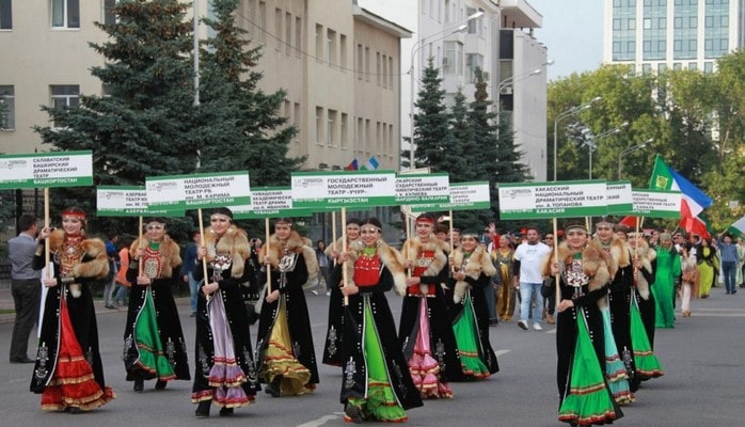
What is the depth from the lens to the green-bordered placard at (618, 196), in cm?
1667.2
